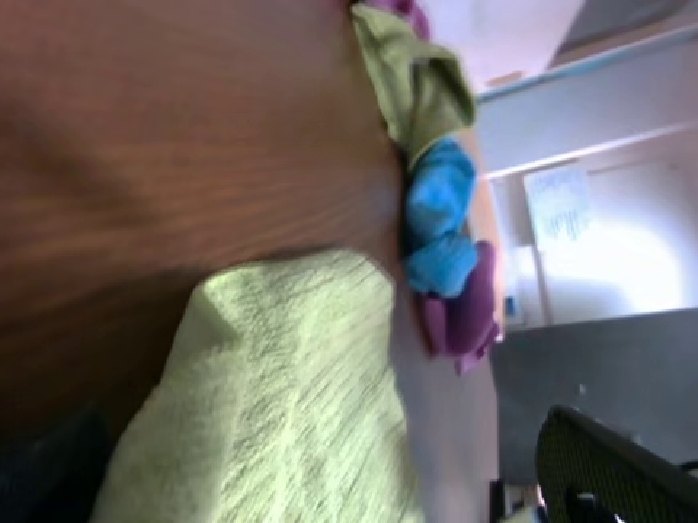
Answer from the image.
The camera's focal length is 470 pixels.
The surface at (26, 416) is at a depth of 9 centimetres.
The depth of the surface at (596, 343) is 325 centimetres.
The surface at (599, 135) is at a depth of 319 centimetres.
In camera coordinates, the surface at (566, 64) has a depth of 221 centimetres.
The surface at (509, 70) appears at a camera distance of 189 centimetres.
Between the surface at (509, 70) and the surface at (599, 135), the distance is 164 centimetres.
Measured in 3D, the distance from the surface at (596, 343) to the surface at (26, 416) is 363 centimetres.
